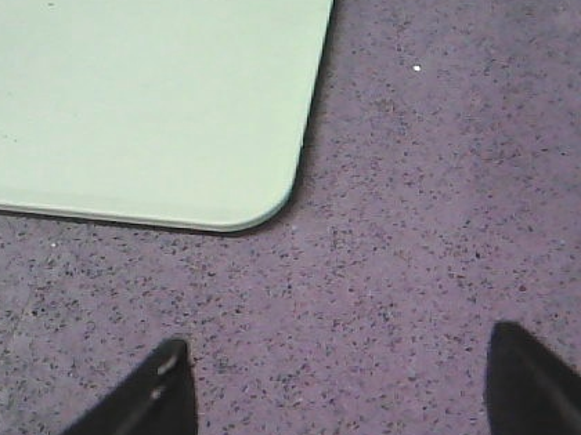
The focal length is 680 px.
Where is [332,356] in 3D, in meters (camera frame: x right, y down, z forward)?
(0.019, 0.063, 0.310)

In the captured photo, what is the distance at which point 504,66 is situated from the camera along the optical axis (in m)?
0.422

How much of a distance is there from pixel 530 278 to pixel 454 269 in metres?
0.037

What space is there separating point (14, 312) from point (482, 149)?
25.7 cm

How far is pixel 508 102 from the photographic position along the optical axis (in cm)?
40.2

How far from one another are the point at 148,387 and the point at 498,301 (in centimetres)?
25.5

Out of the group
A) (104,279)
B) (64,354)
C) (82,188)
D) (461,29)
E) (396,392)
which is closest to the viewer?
(396,392)

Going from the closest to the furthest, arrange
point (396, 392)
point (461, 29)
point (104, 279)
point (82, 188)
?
point (396, 392) → point (104, 279) → point (82, 188) → point (461, 29)

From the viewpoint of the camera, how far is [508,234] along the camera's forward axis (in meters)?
0.345

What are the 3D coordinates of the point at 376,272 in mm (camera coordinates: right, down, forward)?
(43, 27, 335)

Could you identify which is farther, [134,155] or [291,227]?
[134,155]

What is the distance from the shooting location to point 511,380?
0.324ft

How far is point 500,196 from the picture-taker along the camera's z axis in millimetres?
360

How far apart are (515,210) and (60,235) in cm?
23.7

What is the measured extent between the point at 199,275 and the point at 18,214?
0.350 feet

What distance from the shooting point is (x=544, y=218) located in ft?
1.146

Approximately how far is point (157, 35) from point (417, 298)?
9.98 inches

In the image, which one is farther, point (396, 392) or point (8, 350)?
point (8, 350)

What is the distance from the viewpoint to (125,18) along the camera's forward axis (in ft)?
1.528

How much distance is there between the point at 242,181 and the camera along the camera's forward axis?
37.2 centimetres

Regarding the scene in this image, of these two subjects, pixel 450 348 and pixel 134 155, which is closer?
pixel 450 348

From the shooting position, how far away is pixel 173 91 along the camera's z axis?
0.420m

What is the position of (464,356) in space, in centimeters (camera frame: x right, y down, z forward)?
(7.8, 6.3, 30.5)
